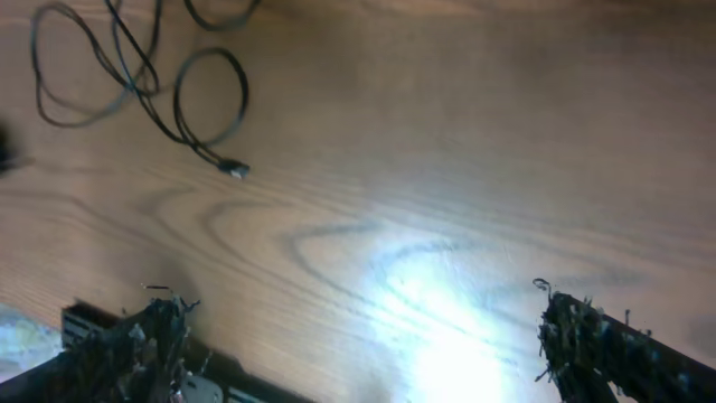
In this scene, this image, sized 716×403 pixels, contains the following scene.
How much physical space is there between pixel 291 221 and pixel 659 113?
0.307m

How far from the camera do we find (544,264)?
0.916 ft

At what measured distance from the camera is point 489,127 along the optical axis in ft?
0.935

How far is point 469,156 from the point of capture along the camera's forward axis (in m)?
0.293

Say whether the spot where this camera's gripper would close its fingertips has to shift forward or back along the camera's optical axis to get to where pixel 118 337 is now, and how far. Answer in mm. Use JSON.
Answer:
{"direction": "back", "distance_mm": 26}

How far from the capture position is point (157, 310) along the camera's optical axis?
0.080 m

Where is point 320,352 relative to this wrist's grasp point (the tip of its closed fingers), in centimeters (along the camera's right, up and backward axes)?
(-3.4, -12.0, -27.4)

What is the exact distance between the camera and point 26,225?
56.2 cm

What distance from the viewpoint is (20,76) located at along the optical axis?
1.730 feet

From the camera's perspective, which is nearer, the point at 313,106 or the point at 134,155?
the point at 313,106

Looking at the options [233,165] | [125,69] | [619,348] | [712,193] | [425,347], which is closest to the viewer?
[619,348]

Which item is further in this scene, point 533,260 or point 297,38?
point 297,38

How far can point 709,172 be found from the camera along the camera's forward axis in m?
0.235

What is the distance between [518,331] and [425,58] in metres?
0.235

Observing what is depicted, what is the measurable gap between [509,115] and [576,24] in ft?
0.247

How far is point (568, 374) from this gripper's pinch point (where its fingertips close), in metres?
0.053

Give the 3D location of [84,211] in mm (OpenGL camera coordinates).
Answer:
(-375, -16, -499)

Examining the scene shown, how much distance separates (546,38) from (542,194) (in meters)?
0.114

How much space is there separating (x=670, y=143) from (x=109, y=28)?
0.580m

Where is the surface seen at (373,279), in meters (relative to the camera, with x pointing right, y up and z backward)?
(0.017, -0.074, -0.337)

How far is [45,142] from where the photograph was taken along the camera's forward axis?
520 millimetres

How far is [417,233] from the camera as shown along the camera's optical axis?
31.6cm

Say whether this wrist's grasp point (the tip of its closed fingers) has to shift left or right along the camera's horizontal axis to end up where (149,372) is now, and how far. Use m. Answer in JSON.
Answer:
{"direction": "left", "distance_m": 0.045}

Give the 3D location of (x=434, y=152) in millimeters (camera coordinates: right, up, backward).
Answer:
(67, 39, -304)

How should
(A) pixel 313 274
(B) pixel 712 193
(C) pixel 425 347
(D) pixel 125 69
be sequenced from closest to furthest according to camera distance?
(B) pixel 712 193, (C) pixel 425 347, (A) pixel 313 274, (D) pixel 125 69

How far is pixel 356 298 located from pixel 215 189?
0.196 metres

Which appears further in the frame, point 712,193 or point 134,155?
point 134,155
